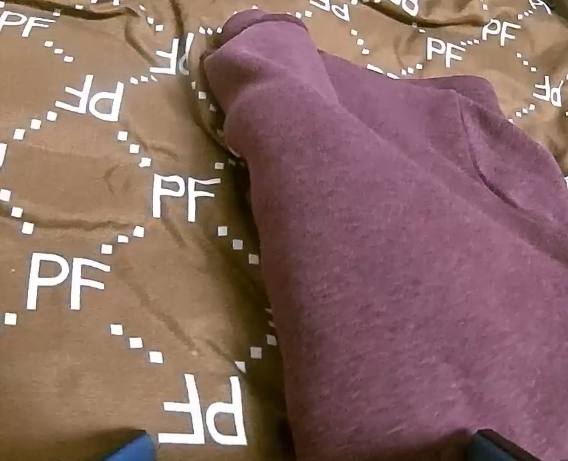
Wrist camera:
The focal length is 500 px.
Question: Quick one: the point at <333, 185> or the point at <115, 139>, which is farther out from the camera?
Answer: The point at <115, 139>.

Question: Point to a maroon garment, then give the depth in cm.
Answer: <427, 268>, 16 centimetres

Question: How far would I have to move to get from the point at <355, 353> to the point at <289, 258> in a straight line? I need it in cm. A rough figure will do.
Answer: About 4 centimetres.

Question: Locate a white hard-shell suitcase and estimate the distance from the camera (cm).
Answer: White hard-shell suitcase not visible.

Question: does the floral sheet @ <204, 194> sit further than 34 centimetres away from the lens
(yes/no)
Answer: Can't see any floral sheet.

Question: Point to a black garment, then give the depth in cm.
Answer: Can't see any black garment.

